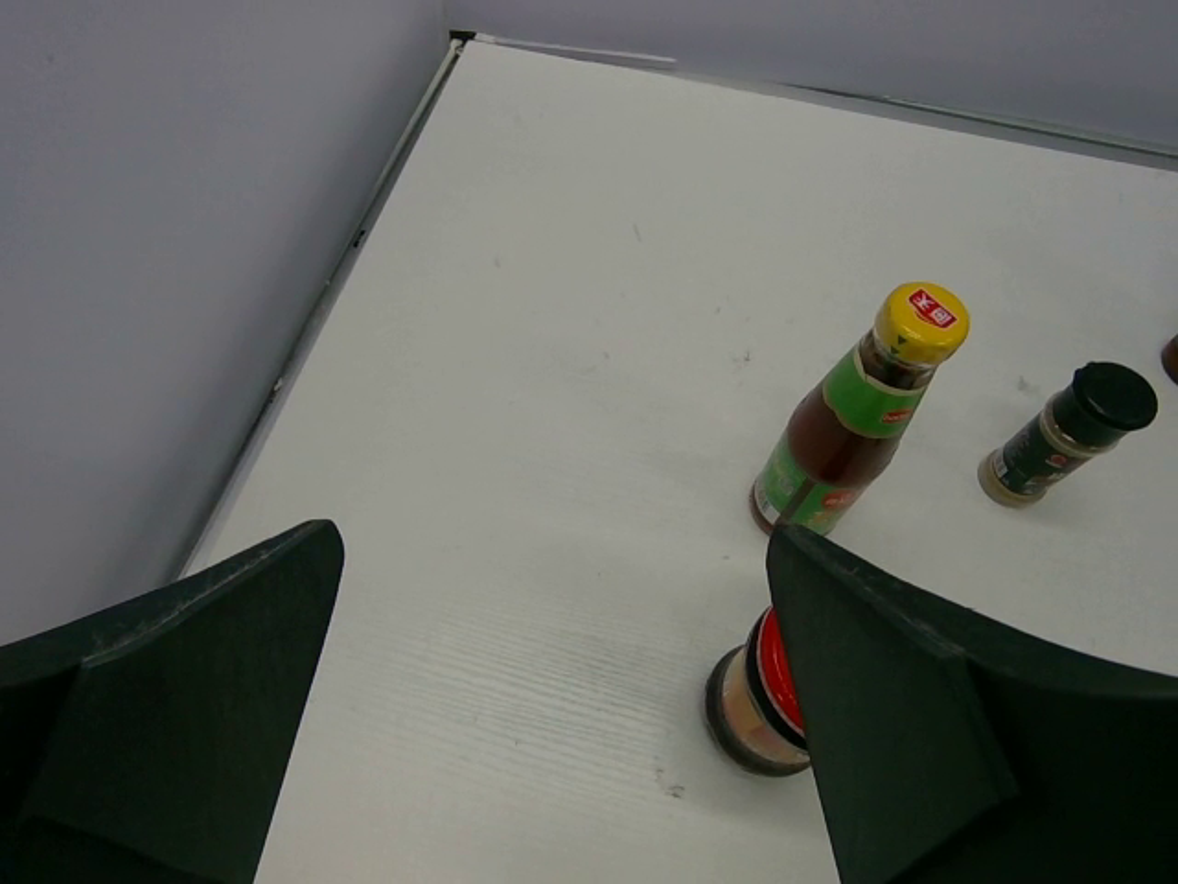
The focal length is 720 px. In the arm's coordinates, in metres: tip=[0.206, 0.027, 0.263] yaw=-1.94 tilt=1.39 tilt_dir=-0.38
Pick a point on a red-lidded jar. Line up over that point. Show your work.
Red-lidded jar: at (750, 698)
Going straight down, the gripper lands at: (557, 724)
Gap right in the picture ≈ 0.077 m
Gap up in the picture ≈ -0.005 m, ignoring height (the point only appears above the landing spot because of the viewpoint)
Picture right, in the arm's axes = (cos(yaw), sin(yaw)) = (cos(-1.94), sin(-1.94)) = (-0.361, -0.933)
Picture up, in the arm's axes = (-sin(yaw), cos(yaw)) = (0.933, -0.361)
Move = gap right × picture right + gap up × picture up = 0.077 × (-0.361, -0.933) + (-0.005) × (0.933, -0.361) = (-0.032, -0.070) m
New position = tip + move = (0.206, 0.027) + (-0.032, -0.070) = (0.174, -0.043) m
Length of the move = √((-0.032)² + (-0.070)²) = 0.077 m
Lined up before the move (within 0.02 m)? 0.077 ≥ 0.02, so no
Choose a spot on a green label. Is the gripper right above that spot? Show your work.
Green label: at (873, 409)
Going straight down, the gripper lands at: (557, 724)
Gap right in the picture ≈ 0.130 m
Gap up in the picture ≈ 0.103 m
Picture right, in the arm's axes = (cos(yaw), sin(yaw)) = (cos(-1.94), sin(-1.94)) = (-0.361, -0.933)
Picture up, in the arm's axes = (-sin(yaw), cos(yaw)) = (0.933, -0.361)
Move = gap right × picture right + gap up × picture up = 0.130 × (-0.361, -0.933) + 0.103 × (0.933, -0.361) = (0.049, -0.158) m
New position = tip + move = (0.206, 0.027) + (0.049, -0.158) = (0.255, -0.131) m
Length of the move = √(0.049² + (-0.158)²) = 0.165 m
Lined up (within 0.02 m)? 0.165 ≥ 0.02, so no
